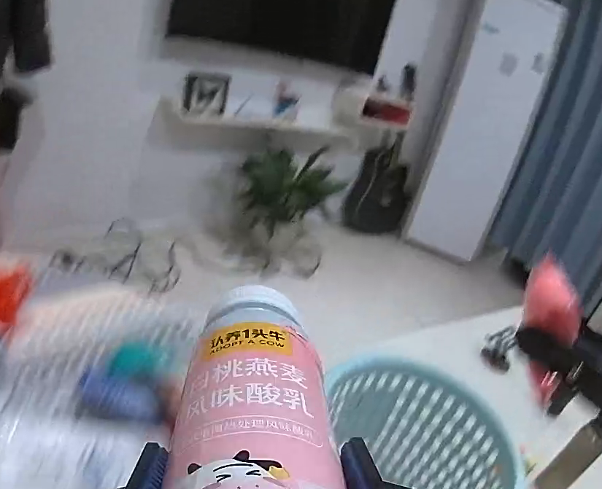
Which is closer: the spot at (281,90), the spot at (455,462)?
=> The spot at (455,462).
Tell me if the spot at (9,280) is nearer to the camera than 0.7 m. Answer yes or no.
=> Yes.
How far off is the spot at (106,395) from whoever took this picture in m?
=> Roughly 0.23 m.
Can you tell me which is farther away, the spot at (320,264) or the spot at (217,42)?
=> The spot at (320,264).
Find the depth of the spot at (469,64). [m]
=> Roughly 2.18 m.
